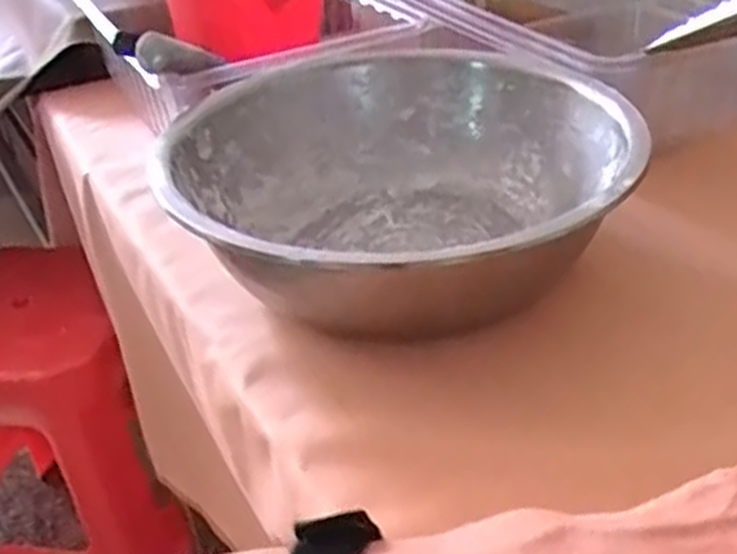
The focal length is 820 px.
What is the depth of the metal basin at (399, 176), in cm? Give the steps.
Endpoints: (147, 167), (647, 167)
True size ≈ 38.1 cm
Apparent size = 647 - 147 = 500 px
Distance = focal length × true size / apparent size = 820 × 38.1 / 500 = 62.5 cm
